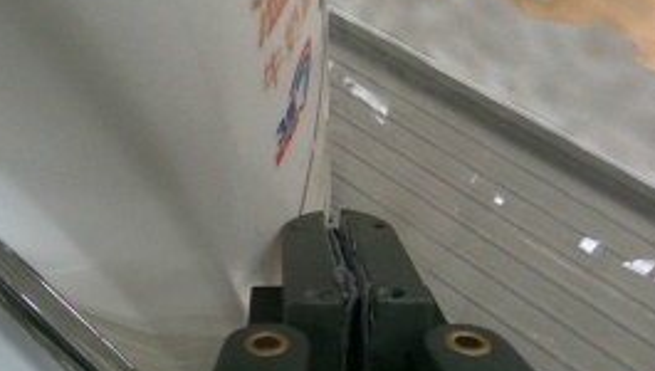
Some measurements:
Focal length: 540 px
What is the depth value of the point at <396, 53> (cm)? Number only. 21
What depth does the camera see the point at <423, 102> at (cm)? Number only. 20
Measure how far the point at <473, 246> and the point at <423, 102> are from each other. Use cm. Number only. 6
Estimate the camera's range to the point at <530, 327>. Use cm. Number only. 16
